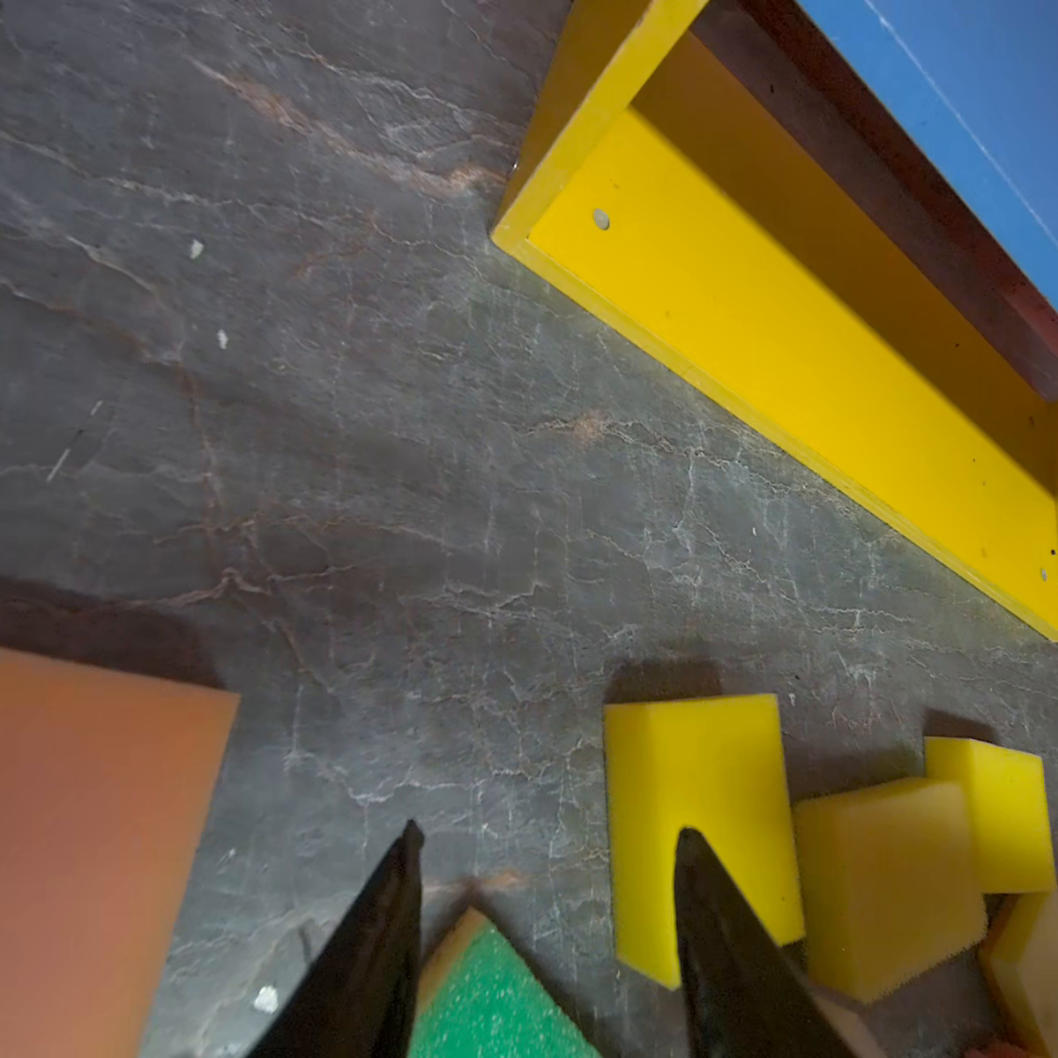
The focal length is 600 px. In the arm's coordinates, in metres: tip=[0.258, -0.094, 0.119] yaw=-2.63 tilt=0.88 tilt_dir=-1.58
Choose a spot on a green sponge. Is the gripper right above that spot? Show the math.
Green sponge: at (486, 1008)
Going straight down, the gripper lands at: (355, 787)
Error right in the image ≈ 0.038 m
Error up in the image ≈ -0.058 m
Image right, in the arm's axes = (cos(yaw), sin(yaw)) = (cos(-2.63), sin(-2.63)) = (-0.872, -0.490)
Image up, in the arm's axes = (-sin(yaw), cos(yaw)) = (0.490, -0.872)
Move = error right · image right + error up · image up = 0.038 · (-0.872, -0.490) + (-0.058) · (0.490, -0.872) = (-0.062, 0.032) m
Target = tip + move = (0.258, -0.094) + (-0.062, 0.032) = (0.196, -0.062) m
Length of the move = √((-0.062)² + 0.032²) = 0.070 m
Lined up (within 0.02 m)? 0.070 ≥ 0.02, so no
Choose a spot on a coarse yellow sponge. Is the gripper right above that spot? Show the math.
Coarse yellow sponge: at (891, 894)
Going straight down, the gripper lands at: (355, 787)
Error right in the image ≈ 0.238 m
Error up in the image ≈ -0.057 m
Image right, in the arm's axes = (cos(yaw), sin(yaw)) = (cos(-2.63), sin(-2.63)) = (-0.872, -0.490)
Image up, in the arm's axes = (-sin(yaw), cos(yaw)) = (0.490, -0.872)
Move = error right · image right + error up · image up = 0.238 · (-0.872, -0.490) + (-0.057) · (0.490, -0.872) = (-0.235, -0.067) m
Target = tip + move = (0.258, -0.094) + (-0.235, -0.067) = (0.023, -0.161) m
Length of the move = √((-0.235)² + (-0.067)²) = 0.244 m
Lined up (within 0.02 m)? 0.244 ≥ 0.02, so no
